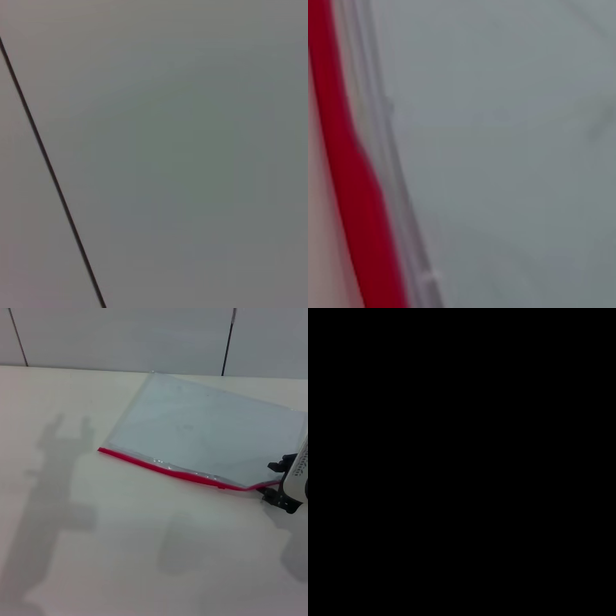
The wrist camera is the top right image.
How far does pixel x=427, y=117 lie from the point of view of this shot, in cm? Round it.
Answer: Roughly 28 cm from the viewpoint.
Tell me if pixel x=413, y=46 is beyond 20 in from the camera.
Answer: no
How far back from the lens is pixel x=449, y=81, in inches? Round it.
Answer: Its depth is about 12 in.
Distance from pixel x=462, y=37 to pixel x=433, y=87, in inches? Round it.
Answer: Straight line: 1 in.
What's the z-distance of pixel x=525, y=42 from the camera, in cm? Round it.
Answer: Depth: 33 cm.
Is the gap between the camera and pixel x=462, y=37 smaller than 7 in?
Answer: no
